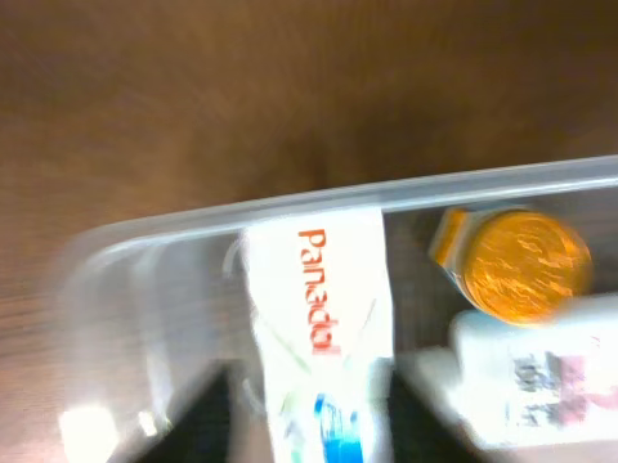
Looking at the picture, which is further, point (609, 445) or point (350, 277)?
point (609, 445)

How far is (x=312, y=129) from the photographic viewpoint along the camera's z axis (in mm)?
198

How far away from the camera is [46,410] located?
0.752ft

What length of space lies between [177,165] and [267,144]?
46 mm

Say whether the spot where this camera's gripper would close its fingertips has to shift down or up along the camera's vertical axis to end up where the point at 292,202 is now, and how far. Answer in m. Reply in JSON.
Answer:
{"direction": "up", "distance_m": 0.048}

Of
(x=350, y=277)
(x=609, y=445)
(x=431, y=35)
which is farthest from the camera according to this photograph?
(x=609, y=445)

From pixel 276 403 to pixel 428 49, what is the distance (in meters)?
0.167

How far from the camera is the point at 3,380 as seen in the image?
22.8 centimetres

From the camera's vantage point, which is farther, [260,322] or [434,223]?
[434,223]

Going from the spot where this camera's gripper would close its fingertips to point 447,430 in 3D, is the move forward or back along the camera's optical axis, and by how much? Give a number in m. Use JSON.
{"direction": "back", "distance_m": 0.033}

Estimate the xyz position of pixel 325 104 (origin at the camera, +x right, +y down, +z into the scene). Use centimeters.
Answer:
(0.8, -5.9, 19.6)

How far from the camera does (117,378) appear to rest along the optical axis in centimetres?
22.3

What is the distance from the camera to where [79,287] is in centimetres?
21.7

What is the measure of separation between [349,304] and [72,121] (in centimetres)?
16.2

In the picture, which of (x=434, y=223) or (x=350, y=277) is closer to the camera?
(x=350, y=277)

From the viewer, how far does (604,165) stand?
19.0 centimetres

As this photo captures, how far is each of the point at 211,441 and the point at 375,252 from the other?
90 millimetres

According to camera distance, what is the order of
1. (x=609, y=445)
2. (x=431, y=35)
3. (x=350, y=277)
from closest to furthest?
(x=350, y=277)
(x=431, y=35)
(x=609, y=445)

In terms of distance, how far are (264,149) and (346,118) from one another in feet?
0.137

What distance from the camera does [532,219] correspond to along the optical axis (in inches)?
5.61

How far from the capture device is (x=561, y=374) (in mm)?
169

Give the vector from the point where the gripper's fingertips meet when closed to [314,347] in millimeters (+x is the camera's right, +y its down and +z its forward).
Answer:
(2, 10, 63)

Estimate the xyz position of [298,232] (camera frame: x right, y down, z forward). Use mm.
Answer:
(-4, 0, 152)

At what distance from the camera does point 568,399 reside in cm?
17.1

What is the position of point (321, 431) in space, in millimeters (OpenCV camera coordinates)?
(5, 78, 162)

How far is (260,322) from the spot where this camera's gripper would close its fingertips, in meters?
0.067

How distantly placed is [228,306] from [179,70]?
0.386 feet
